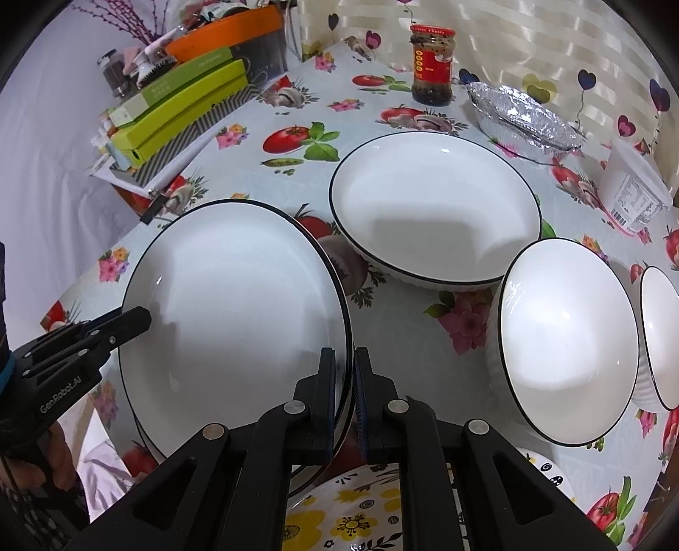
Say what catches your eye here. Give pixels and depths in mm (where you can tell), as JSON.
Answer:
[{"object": "yellow-flowered plate", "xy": [352, 509], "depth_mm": 106}, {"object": "white tub", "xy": [632, 191]}, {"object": "foil tray", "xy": [522, 115], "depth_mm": 265}, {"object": "red-lidded jar", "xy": [431, 64]}, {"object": "large white bowl", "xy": [433, 212], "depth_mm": 210}]

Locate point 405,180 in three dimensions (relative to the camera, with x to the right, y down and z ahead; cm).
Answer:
(6.4, -10.4, 23.2)

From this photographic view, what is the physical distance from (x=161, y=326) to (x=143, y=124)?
0.368 m

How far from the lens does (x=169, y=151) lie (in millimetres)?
343

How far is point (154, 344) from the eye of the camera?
15.2 centimetres

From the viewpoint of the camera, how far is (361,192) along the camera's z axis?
222 millimetres

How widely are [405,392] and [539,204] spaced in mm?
230

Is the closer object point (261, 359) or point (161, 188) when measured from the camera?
point (261, 359)

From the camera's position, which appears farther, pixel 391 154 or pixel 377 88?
pixel 377 88

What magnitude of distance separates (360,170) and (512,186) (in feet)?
0.460

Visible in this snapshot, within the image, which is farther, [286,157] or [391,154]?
[286,157]

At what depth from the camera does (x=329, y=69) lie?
0.377 m

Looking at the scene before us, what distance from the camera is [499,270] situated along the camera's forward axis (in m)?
0.173

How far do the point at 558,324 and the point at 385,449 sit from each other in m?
0.166

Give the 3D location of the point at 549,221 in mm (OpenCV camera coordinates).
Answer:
(209, -65, 190)

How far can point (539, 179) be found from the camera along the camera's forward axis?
0.217 metres

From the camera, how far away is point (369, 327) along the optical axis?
0.567ft

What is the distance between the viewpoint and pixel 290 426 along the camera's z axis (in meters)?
0.068
